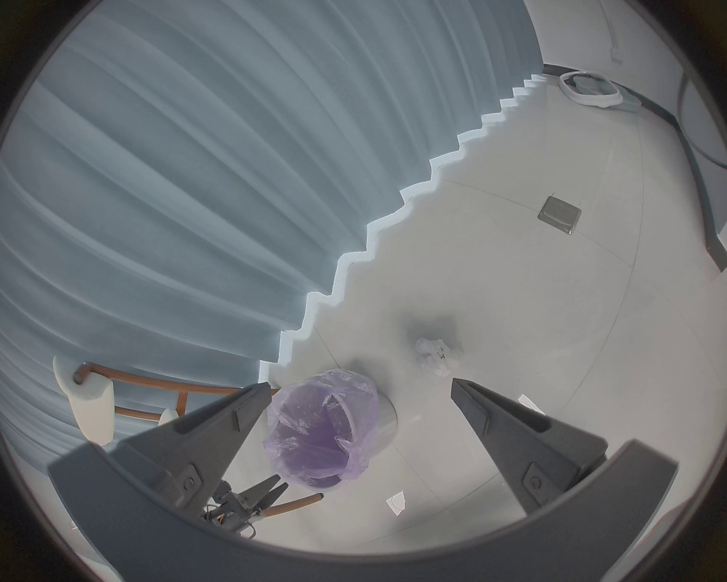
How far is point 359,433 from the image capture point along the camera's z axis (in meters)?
0.285

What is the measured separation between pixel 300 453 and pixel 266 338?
21.00 inches

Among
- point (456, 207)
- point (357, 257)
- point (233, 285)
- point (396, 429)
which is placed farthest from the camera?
point (357, 257)

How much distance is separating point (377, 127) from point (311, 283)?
0.563 metres

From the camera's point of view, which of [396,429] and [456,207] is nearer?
[396,429]

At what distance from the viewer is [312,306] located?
0.820 meters

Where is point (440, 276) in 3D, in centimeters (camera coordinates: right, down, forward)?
(24.1, -4.3, 57.0)

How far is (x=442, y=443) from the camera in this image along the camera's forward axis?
381 mm

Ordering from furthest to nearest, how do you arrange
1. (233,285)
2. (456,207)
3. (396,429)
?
(456,207) → (233,285) → (396,429)

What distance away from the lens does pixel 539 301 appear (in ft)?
1.275

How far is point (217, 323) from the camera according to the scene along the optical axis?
58.3cm

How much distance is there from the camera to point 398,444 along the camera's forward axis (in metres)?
0.433

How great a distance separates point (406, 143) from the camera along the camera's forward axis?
0.577 meters

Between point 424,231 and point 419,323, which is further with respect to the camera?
point 424,231

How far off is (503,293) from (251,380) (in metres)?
1.023

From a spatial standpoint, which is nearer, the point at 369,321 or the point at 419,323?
the point at 419,323

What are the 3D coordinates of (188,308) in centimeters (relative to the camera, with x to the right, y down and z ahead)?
(-55.1, 5.6, 50.0)

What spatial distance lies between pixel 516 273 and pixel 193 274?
871 millimetres

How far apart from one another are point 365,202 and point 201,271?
1.887 ft

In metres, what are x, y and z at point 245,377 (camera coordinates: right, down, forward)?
(-0.519, 0.389, 0.759)

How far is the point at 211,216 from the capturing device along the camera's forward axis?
0.364m

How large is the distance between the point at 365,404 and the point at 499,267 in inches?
19.41

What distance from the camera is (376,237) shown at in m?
0.783
